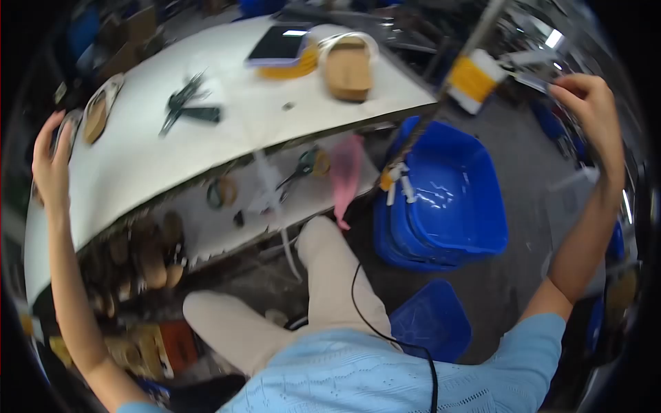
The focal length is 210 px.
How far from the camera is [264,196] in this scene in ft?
2.06

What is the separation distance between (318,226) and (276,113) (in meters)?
0.38

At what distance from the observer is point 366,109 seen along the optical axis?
282mm

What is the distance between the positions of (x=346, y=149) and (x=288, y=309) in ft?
2.61

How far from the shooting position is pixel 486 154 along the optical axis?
2.630ft

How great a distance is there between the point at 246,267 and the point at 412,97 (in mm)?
943

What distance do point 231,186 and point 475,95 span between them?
68.5 cm

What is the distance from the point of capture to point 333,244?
54.4 centimetres

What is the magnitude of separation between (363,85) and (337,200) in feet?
1.26

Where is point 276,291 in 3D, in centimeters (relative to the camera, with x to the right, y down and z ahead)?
(-25.6, 38.5, 96.6)

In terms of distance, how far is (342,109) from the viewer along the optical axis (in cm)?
27.8

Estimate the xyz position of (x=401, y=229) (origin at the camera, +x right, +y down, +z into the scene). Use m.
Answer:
(0.256, 0.059, 0.721)

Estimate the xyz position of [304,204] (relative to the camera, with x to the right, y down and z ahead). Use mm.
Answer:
(-73, -25, 651)

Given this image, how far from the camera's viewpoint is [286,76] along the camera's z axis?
0.939 feet

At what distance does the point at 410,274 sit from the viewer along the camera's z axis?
1.08 meters

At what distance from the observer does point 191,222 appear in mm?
584

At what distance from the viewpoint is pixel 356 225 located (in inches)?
38.17
